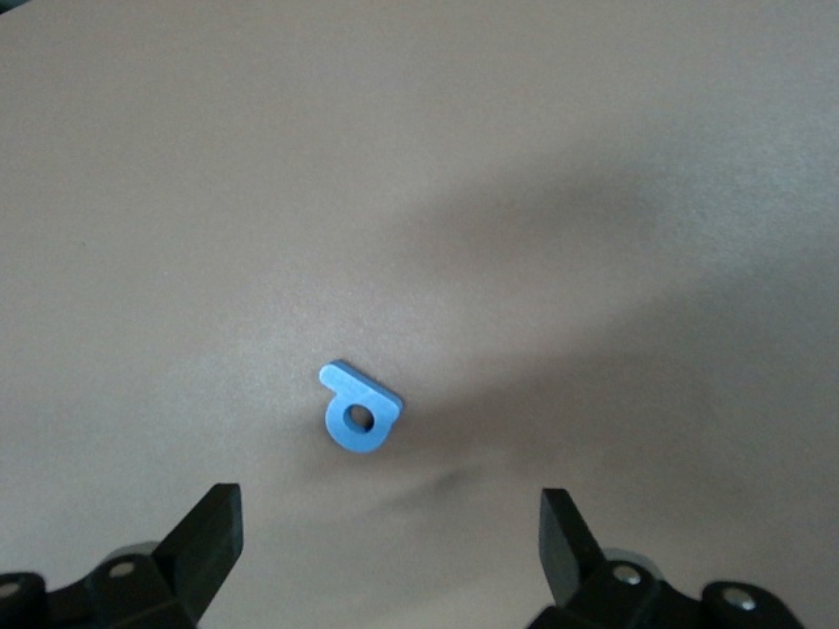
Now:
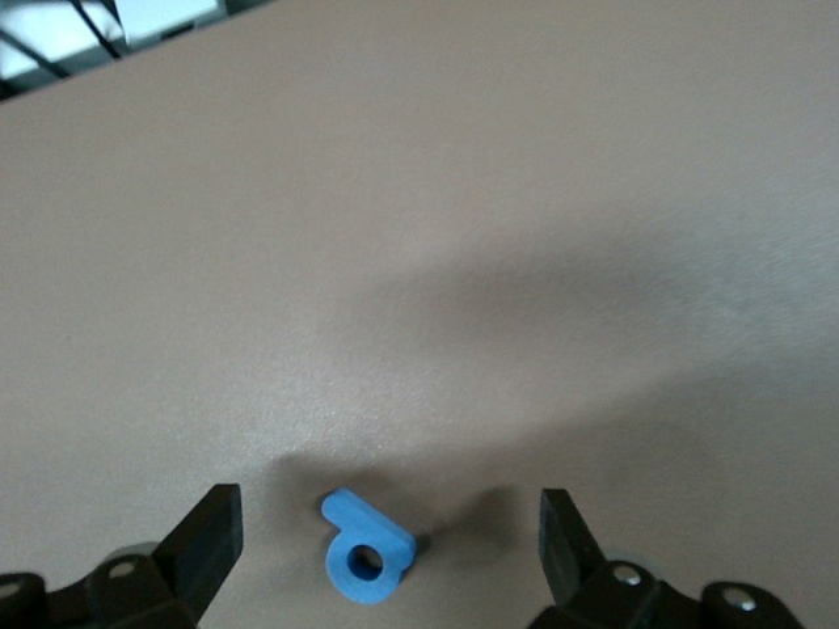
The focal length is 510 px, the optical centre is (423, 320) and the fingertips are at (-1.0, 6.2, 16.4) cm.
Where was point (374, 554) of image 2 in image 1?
[366, 412]
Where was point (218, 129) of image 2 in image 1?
[201, 42]
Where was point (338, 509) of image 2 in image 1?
[334, 377]
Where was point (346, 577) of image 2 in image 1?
[343, 431]
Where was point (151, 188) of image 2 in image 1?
[142, 101]
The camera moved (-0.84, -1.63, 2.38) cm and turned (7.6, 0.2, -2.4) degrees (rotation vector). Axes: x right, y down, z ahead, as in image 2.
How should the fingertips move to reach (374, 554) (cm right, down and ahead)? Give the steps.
Same point in image 1: (366, 412)
Lens distortion: small
Without the rotation = (366, 412) rotated by (-7.6, -0.2, 2.4) degrees = (357, 481)
Parallax in y = 481 − 554 = -73 px
Pixels from centre = 481 − 320 = 161 px
Depth = (focal length × move down − pixels from centre × move ahead) / parallax = (510 × (-1.63) − 161 × 2.38) / (-73) = (-831.3 − 383.18) / (-73) = -1214.48 / (-73) = 16.6 cm
Right of the camera = (x − centre x) × depth / focal length = (374 − 423) × 16.6 / 510 = -1.6 cm
Down from the camera = (y − centre y) × depth / focal length = (554 − 320) × 16.6 / 510 = 7.6 cm
From the fingertips = (right, down, depth) − fingertips = (-1.6, 7.6, 16.6) − (-1.0, 6.2, 16.4) = (-0.6, 1.4, 0.2) cm
Would closing now pinch that exact spot? maybe
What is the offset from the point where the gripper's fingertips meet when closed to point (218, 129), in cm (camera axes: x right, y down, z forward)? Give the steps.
Same point in image 1: (201, 42)
Lens distortion: small, but the parallax is too slight for a reliable depth
Depth by eye ≈ 18.7 cm
Right of the camera = (x − centre x) × depth / focal length = (218 − 423) × 18.7 / 510 = -7.5 cm
Down from the camera = (y − centre y) × depth / focal length = (129 − 320) × 18.7 / 510 = -7.0 cm
From the fingertips = (right, down, depth) − fingertips = (-7.5, -7.0, 18.7) − (-1.0, 6.2, 16.4) = (-6.5, -13.2, 2.3) cm
Would closing now pinch that exact spot? no
